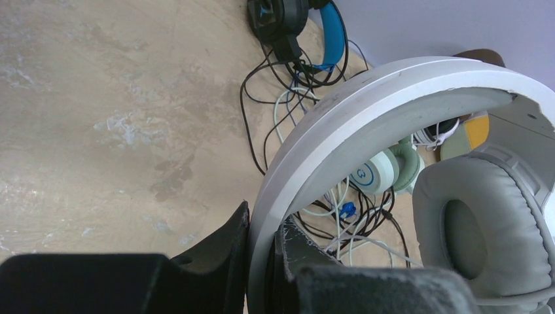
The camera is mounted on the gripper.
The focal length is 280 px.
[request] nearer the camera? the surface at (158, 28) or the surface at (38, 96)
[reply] the surface at (38, 96)
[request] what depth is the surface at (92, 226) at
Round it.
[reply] about 30 cm
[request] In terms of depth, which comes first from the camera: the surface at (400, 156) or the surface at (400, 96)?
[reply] the surface at (400, 96)
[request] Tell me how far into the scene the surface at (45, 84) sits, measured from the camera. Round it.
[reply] about 29 cm
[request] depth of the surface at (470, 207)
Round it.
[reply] about 16 cm
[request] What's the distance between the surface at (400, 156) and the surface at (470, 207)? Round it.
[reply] about 39 cm
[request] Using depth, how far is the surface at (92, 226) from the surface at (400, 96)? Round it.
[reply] about 33 cm
